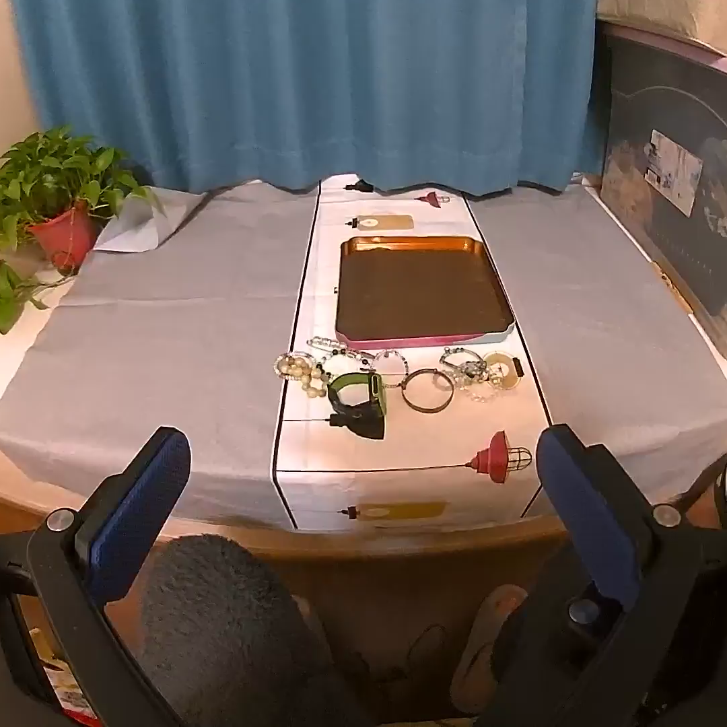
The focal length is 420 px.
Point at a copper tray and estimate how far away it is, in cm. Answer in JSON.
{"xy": [404, 291], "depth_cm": 64.8}
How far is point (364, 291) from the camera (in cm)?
65.1
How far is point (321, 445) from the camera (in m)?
0.449
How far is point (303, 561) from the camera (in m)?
0.786
